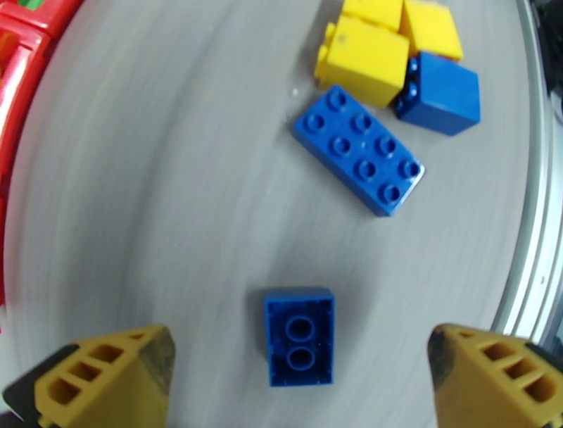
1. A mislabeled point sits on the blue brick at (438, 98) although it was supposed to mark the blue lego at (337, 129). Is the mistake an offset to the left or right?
right
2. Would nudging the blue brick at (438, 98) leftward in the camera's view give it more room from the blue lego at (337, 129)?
no
